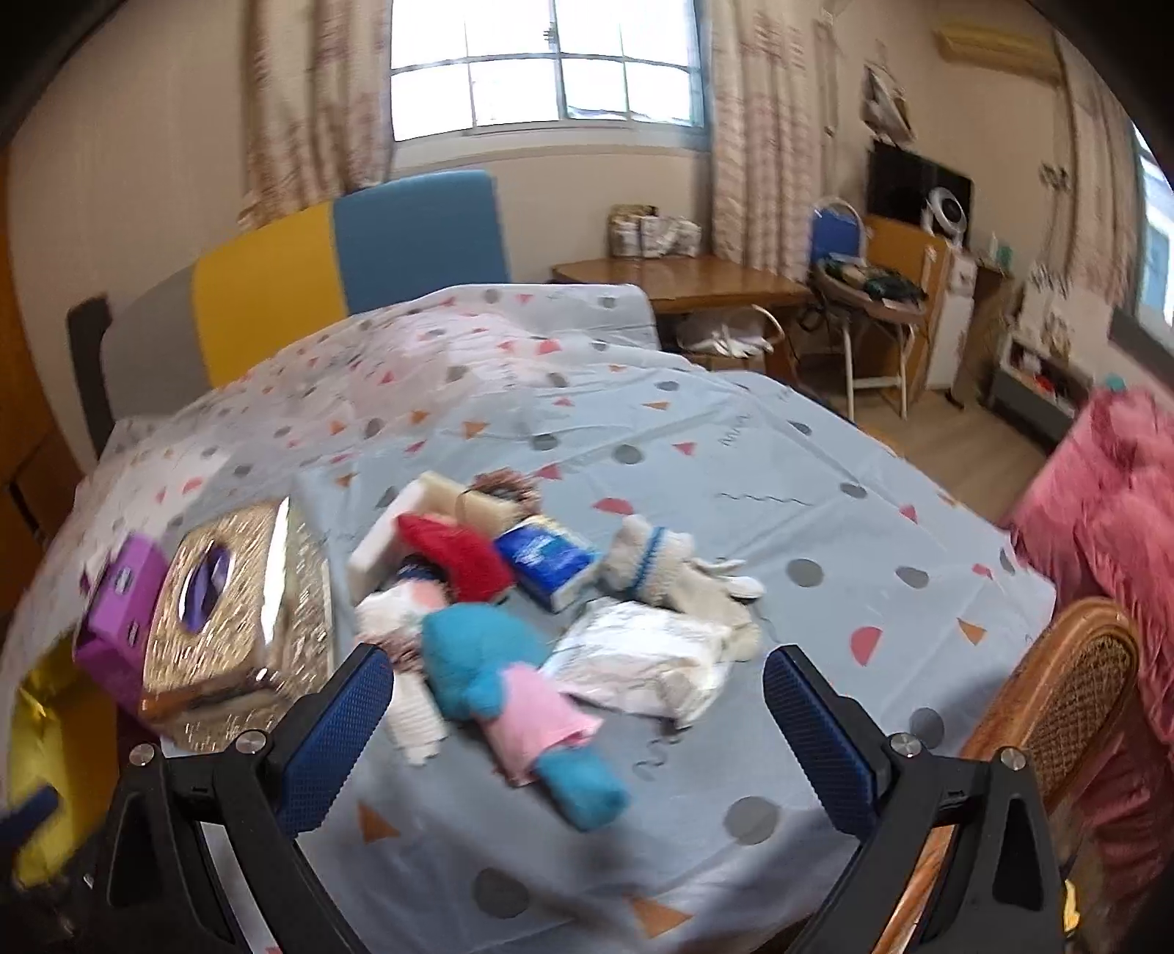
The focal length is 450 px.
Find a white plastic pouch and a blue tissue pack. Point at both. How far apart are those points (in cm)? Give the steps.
White plastic pouch: at (646, 661), depth ≈ 24.7 cm
Blue tissue pack: at (544, 558), depth ≈ 32.6 cm
Offset across the image ≈ 8.2 cm
Depth offset = 32.6 - 24.7 = 7.9 cm
Total distance = sqrt(offset across the image^2 + depth offset^2) = sqrt(8.2^2 + 7.9^2) = 11.4 cm
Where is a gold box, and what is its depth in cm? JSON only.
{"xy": [235, 624], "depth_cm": 19.2}
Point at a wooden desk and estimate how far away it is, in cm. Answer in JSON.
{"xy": [705, 283], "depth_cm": 95.6}
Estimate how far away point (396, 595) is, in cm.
26.5
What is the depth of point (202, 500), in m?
0.463
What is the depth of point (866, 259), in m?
1.429
